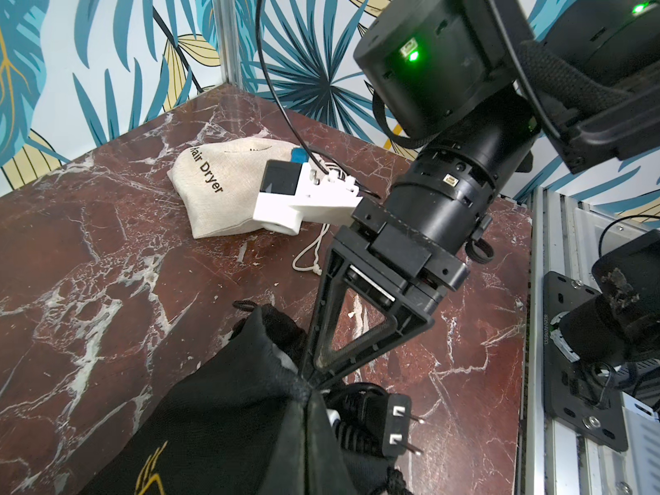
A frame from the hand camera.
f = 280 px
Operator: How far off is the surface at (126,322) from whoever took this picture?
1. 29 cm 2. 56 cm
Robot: 1. 29 cm
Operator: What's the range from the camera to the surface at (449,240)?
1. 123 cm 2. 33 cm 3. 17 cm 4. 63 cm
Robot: 3. 17 cm
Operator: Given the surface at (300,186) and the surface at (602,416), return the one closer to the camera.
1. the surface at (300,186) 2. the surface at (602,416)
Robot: 1. the surface at (300,186)
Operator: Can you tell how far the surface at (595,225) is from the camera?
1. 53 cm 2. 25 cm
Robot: 1. 53 cm
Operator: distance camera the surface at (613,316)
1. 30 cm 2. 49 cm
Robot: 1. 30 cm
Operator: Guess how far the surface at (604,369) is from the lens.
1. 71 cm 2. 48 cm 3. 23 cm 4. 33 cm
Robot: 4. 33 cm
